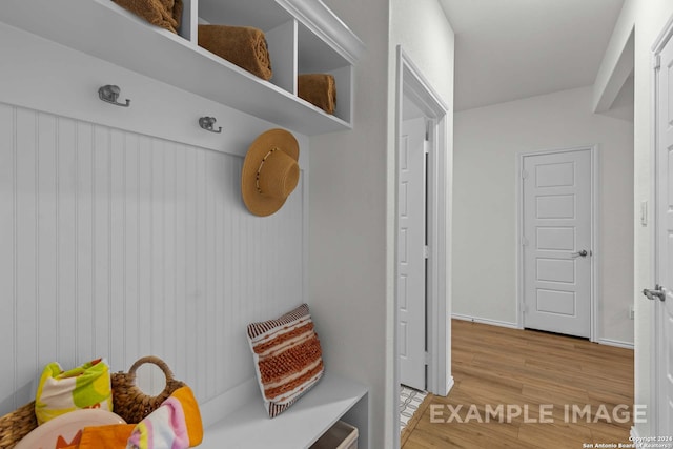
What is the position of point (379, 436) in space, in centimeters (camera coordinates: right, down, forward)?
(20, 98, 154)

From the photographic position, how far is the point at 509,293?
12.8 ft

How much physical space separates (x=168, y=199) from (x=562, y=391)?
2879 mm

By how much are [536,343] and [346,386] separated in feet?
9.16

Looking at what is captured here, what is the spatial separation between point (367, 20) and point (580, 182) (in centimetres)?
316

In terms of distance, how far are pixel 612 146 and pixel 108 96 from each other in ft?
13.8

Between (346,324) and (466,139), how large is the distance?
338 centimetres

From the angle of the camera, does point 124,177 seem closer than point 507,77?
Yes

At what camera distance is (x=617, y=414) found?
84.4 inches

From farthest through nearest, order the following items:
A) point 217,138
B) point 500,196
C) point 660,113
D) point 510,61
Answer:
point 500,196 > point 510,61 > point 660,113 > point 217,138

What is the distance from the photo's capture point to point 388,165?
1.50m

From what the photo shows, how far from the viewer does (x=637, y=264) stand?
1865 millimetres

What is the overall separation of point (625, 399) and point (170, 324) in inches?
117

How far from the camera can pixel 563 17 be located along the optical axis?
7.81 ft

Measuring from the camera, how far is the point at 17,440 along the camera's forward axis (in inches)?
29.0

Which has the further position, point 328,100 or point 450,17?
point 450,17

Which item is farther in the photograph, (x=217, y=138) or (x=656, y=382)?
(x=656, y=382)

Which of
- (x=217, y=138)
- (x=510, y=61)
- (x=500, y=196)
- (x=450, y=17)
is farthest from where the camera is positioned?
(x=500, y=196)

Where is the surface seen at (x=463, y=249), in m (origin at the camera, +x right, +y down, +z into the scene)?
(1.59, 0.32, 4.21)

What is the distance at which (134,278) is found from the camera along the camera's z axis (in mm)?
1009

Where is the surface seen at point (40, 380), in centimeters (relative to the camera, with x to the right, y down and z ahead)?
(-71, 37, 80)

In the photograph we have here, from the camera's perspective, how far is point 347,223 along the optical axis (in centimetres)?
160

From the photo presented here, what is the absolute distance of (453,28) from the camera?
2.54 meters
